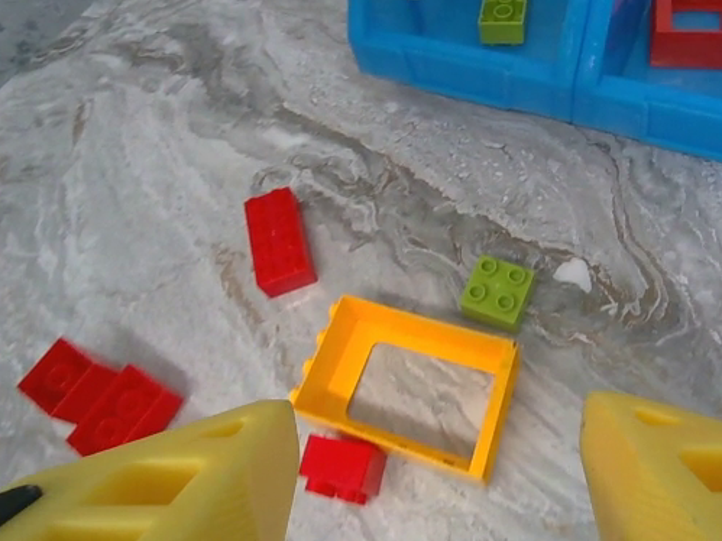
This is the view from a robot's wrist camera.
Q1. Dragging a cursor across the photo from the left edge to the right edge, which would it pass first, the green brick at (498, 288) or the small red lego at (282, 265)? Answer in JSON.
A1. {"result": "the small red lego"}

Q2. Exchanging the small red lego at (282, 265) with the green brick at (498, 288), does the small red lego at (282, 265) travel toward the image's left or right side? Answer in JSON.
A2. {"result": "right"}

